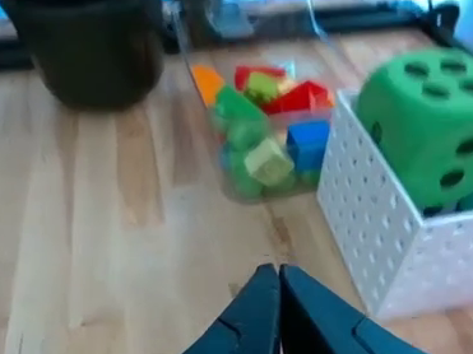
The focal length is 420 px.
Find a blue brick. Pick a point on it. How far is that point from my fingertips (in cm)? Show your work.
Where the fingertips would meet: pixel (287, 288), depth ≈ 10.9 cm
Blue brick: pixel (306, 141), depth ≈ 38.1 cm
Forward = object depth − fingertip depth = 38.1 − 10.9 = 27.2 cm
Right of the fingertips ≈ 4.4 cm
Down from the fingertips ≈ -8.8 cm
Straight-line distance = √(forward² + right² + down²) = √(27.2² + 4.4² + (-8.8)²) = 28.9 cm
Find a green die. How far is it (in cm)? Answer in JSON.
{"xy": [436, 105], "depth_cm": 24.3}
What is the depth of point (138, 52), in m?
0.468
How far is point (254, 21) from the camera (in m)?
0.640
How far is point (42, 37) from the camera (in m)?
0.423
